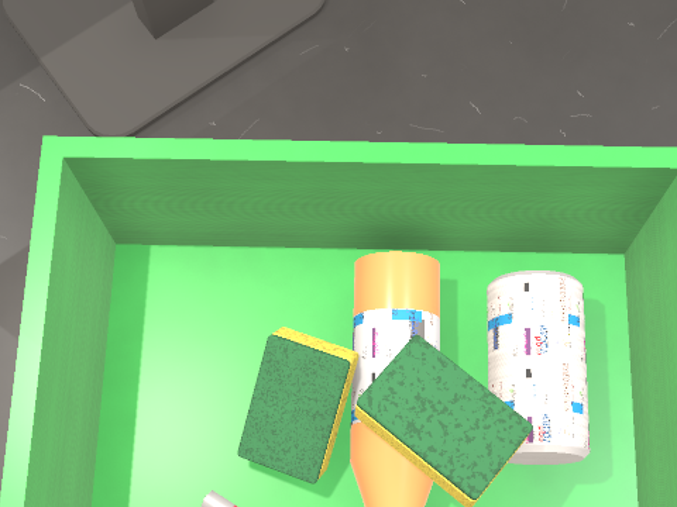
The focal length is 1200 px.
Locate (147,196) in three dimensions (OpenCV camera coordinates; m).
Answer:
(-0.125, -0.038, 0.788)

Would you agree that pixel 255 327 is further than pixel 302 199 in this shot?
Yes

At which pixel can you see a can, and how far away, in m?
(540, 362), 0.785 m

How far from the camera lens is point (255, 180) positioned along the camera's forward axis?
757 millimetres

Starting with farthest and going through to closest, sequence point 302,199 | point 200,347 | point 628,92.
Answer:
point 628,92
point 200,347
point 302,199

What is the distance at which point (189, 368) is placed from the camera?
85.6 centimetres

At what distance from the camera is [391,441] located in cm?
75.7

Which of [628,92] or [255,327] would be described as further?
[628,92]

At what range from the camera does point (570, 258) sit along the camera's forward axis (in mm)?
876

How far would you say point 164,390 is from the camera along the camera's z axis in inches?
33.51

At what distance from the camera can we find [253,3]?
3.079 feet

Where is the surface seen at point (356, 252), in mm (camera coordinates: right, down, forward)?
(13, -1, 880)

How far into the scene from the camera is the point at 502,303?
0.810 m

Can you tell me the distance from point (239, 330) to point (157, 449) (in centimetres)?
10.1

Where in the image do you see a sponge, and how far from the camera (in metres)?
(298,404), 0.794 metres

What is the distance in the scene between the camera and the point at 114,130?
2.975ft

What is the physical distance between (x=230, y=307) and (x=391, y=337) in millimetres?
134

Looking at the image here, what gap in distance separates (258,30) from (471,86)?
0.171 meters

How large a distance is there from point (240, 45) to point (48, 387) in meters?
0.338
